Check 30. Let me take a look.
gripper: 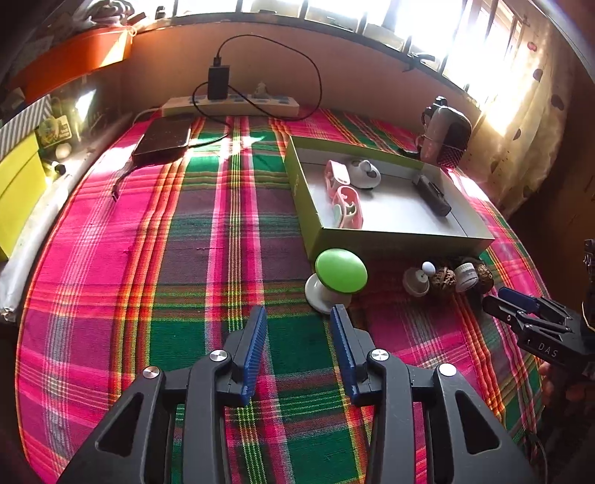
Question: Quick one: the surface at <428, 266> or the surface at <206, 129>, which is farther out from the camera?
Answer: the surface at <206, 129>

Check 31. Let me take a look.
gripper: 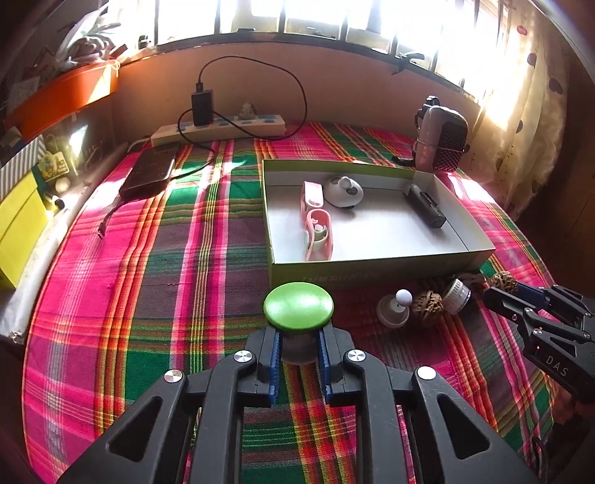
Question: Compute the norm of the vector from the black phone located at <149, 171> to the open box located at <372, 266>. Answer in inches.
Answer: 11.7 inches

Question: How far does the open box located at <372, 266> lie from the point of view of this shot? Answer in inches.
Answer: 6.2 inches

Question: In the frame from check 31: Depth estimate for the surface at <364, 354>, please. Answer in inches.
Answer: 3.1 inches

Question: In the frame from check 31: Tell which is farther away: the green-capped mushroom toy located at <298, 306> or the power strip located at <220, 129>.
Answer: the power strip

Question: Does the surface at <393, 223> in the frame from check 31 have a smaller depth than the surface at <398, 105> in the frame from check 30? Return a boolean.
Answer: true

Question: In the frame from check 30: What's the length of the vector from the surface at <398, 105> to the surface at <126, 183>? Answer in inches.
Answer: 25.1 inches

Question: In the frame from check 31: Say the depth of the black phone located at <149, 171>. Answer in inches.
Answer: 9.9 inches

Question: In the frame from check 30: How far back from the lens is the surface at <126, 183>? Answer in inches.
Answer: 7.4 inches

